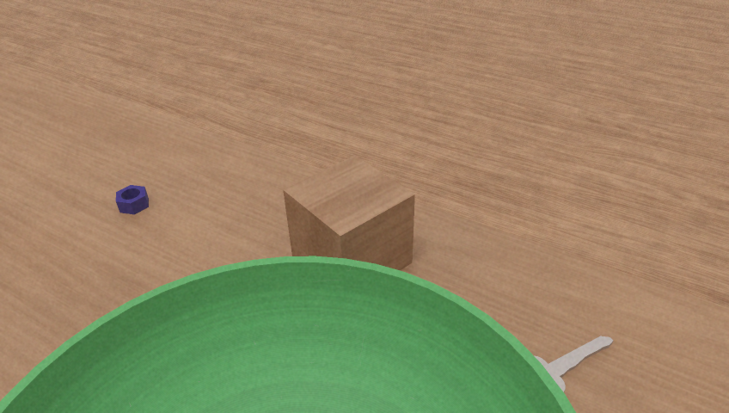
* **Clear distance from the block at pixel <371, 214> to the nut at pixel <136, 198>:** 9.8 cm
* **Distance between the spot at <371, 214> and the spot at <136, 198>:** 15.1 cm
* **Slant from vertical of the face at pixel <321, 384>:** 55 degrees
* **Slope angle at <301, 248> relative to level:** 90 degrees
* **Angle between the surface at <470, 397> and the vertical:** 38 degrees
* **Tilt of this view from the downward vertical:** 51 degrees
